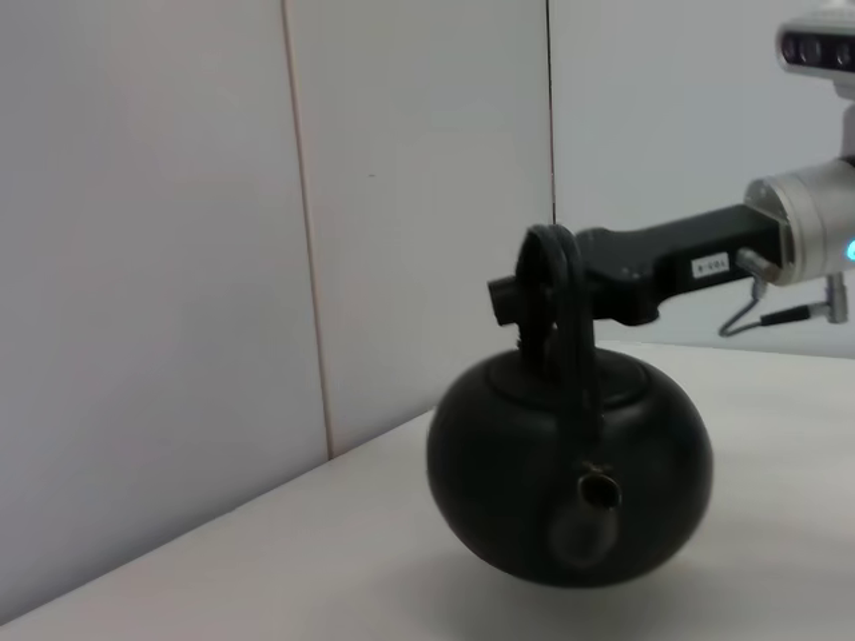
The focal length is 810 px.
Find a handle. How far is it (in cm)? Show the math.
Position in the image: (580, 399)
Opposite edges: (544, 226), (567, 435)
Size in the image = sqrt((567 - 544)**2 + (435 - 226)**2) = 210 px
Actual size ~ 8.9 cm
Depth = focal length * actual size / size in the image = 810 * 8.9 / 210 = 34.3 cm
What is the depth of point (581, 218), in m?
0.893
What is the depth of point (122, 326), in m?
0.482
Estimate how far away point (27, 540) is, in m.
0.447
